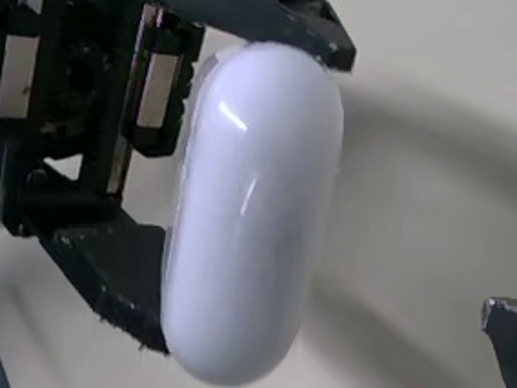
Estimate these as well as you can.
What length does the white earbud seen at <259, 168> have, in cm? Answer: 4.5 cm
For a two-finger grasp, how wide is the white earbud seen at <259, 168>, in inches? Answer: 0.8 in
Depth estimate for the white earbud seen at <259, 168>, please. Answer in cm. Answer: 8.6 cm
